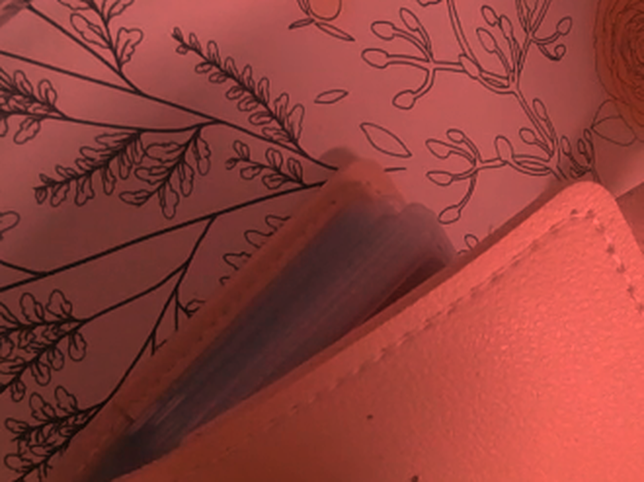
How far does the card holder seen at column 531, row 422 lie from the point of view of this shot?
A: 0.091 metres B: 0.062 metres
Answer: A
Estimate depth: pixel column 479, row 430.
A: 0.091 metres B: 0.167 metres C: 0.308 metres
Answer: A
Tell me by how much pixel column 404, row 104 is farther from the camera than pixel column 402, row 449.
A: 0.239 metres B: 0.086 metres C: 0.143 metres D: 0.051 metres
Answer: D
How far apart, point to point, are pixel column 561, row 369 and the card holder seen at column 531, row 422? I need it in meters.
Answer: 0.008 metres
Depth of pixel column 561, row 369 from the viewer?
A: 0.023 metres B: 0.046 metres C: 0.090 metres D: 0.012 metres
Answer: C
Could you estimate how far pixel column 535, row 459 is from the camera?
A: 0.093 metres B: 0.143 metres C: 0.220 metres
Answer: A
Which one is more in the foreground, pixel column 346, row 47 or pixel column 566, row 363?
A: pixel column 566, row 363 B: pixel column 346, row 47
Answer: A
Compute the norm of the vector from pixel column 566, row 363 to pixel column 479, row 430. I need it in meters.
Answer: 0.013 metres
